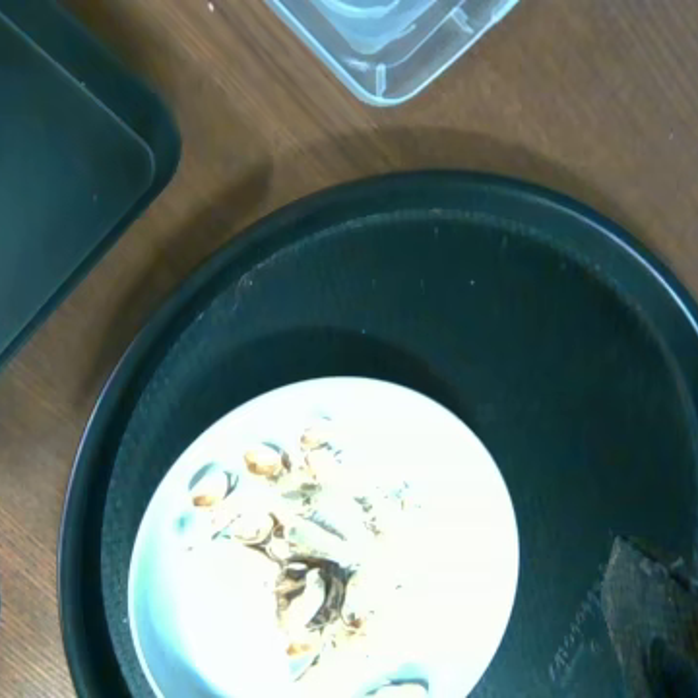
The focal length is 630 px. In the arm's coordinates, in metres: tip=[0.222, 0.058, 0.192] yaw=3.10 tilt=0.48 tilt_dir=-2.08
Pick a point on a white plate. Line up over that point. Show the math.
White plate: at (208, 640)
Where the gripper would land: (202, 409)
Gap right in the picture ≈ 0.003 m
Gap up in the picture ≈ -0.110 m
Picture right, in the arm's axes = (cos(yaw), sin(yaw)) = (cos(3.10), sin(3.10)) = (-0.999, 0.042)
Picture up, in the arm's axes = (-sin(yaw), cos(yaw)) = (-0.042, -0.999)
Move = gap right × picture right + gap up × picture up = 0.003 × (-0.999, 0.042) + (-0.110) × (-0.042, -0.999) = (0.002, 0.110) m
Goal = tip + move = (0.222, 0.058) + (0.002, 0.110) = (0.224, 0.168) m
Length of the move = √(0.002² + 0.110²) = 0.110 m
Already lined up (within 0.02 m)? 0.110 ≥ 0.02, so no
